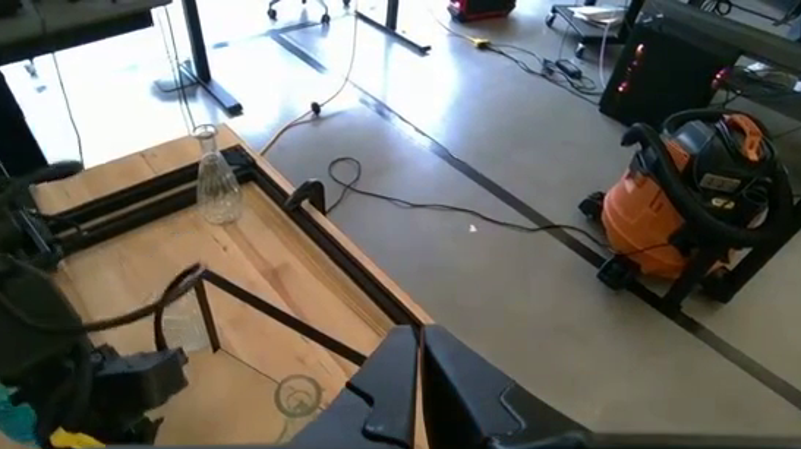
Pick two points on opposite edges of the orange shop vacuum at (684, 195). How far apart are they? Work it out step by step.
Actual size ≈ 70.4 cm
Edges: (664, 122), (712, 297)
Size in the image = √((712 − 664)² + (297 − 122)²) = 181 px
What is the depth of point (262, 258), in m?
0.692
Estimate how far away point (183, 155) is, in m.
0.842
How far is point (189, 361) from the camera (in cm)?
56.9
